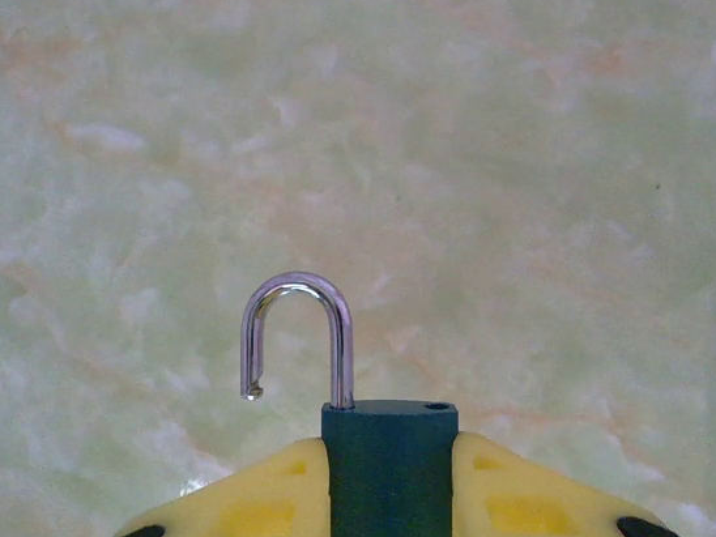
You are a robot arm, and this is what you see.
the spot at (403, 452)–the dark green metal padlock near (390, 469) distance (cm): 0.3
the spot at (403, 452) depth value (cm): 8.5
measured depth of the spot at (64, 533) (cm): 17.5
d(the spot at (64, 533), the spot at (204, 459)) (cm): 5.5
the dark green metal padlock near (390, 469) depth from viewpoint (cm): 8.4
